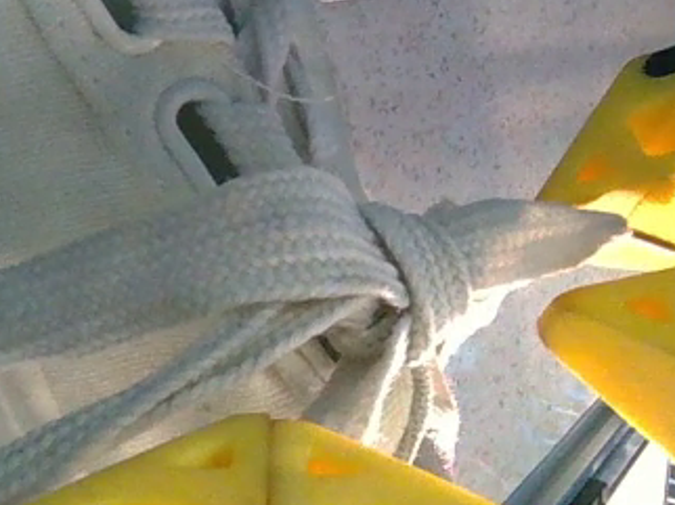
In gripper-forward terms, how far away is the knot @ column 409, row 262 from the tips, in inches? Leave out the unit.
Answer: 1.1
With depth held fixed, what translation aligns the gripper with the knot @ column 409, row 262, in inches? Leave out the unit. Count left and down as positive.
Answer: (-0.8, -0.4)
